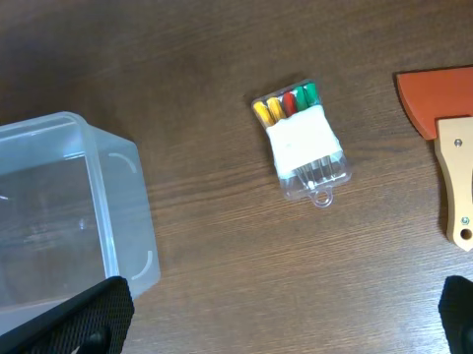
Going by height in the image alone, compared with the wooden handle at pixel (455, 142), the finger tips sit lower.
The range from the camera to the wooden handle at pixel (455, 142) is 31 cm.
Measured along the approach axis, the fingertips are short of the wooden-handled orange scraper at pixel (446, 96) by 25 cm.
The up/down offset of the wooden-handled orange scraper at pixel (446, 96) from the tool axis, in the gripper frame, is 1 cm up.
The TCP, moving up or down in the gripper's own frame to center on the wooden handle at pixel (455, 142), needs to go 3 cm down.
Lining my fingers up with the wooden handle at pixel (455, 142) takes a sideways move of 17 cm to the right.
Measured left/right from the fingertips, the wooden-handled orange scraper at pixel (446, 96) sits 17 cm to the right.
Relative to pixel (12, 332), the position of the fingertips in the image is higher.
